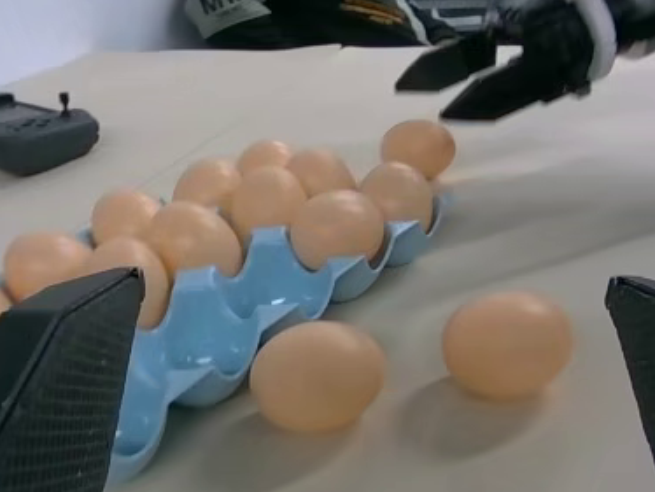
depth at the spot at 466,412 (cm):
25.1
the spot at 345,373 to the spot at 570,196 dist (cm):
22.7
the spot at 533,247 depth from viewpoint (cm):
35.7
the spot at 27,471 camera depth (cm):
6.5
measured depth of the spot at 459,352 (cm):
24.6
depth to the spot at 461,203 (cm):
41.0
